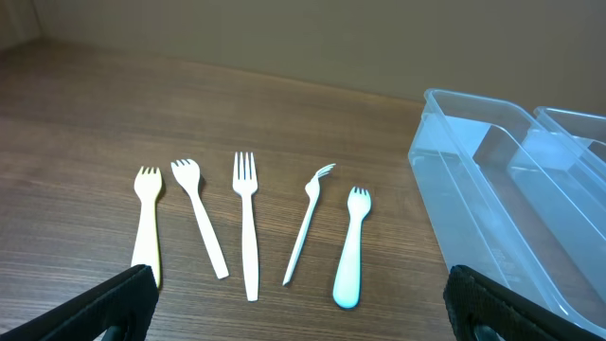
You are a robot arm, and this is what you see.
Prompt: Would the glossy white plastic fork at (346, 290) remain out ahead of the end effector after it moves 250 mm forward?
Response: No

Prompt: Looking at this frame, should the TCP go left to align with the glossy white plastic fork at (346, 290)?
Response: No

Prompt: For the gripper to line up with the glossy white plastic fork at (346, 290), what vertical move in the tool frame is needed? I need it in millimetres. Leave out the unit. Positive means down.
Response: +132

